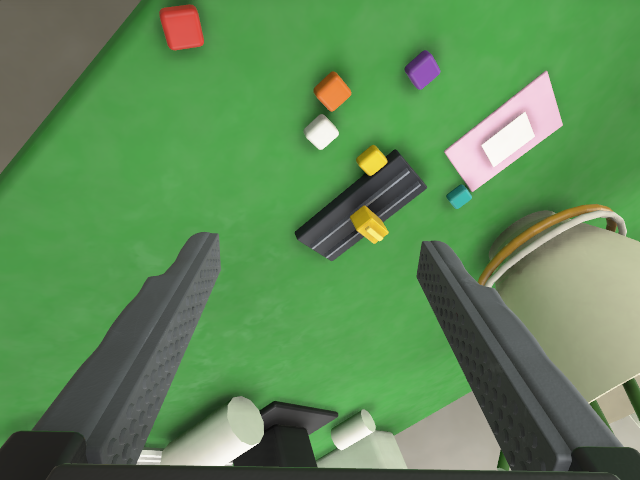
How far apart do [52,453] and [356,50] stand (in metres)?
0.445

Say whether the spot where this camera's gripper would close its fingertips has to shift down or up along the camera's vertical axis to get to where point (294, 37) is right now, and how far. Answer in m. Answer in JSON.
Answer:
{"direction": "up", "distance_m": 0.206}

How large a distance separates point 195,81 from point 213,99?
2.5cm

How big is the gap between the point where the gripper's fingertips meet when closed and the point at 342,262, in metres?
0.527

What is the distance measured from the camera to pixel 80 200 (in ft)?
1.505

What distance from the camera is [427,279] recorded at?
15.4 cm

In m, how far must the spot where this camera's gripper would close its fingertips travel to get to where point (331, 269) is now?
0.532

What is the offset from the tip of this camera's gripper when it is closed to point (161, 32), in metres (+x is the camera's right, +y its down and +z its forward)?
(-0.141, -0.191, 0.198)

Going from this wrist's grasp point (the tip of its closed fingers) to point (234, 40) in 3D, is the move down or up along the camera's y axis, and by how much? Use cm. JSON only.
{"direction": "up", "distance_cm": 19.5}

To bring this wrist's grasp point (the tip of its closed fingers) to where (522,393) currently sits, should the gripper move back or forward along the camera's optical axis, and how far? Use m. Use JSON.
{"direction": "back", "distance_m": 0.079}

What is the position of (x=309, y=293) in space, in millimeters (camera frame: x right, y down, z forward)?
(-19, 94, 728)

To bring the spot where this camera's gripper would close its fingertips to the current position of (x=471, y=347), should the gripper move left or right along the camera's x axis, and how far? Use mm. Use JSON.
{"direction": "right", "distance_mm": 42}

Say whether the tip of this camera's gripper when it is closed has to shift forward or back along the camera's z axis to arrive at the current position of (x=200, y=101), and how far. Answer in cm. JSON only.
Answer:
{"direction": "forward", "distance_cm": 25.4}

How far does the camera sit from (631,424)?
5.420ft

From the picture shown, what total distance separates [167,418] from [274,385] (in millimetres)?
239

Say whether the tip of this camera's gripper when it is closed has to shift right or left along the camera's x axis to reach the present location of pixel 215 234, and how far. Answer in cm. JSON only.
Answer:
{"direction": "left", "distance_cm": 4.1}

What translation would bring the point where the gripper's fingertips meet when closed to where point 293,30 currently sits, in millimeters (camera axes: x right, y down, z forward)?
(-26, -210, 233)

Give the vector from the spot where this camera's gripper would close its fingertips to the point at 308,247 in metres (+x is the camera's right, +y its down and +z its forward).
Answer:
(-0.018, 0.005, 0.470)

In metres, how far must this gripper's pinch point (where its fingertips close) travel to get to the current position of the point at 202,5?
0.305

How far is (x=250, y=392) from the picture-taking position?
0.933 m
